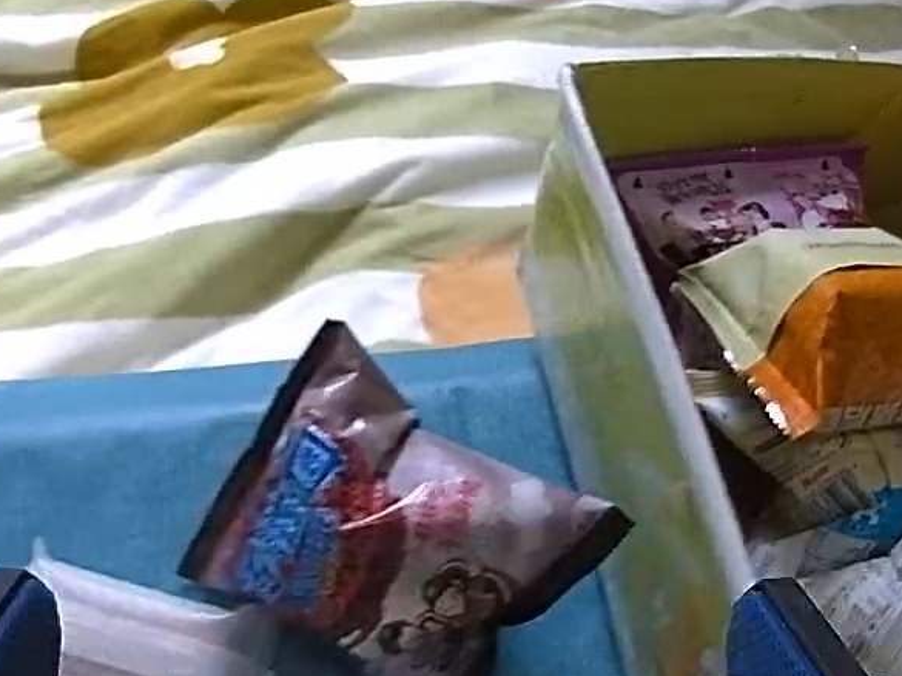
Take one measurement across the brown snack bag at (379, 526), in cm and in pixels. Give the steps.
Real span ≈ 10.5 cm
Edges: (256, 434), (511, 625)
Span in the image = √((511 - 256)² + (625 - 434)²) = 319 px
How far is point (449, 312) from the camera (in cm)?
61.6
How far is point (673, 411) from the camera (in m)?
0.252
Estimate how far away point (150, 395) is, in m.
0.395
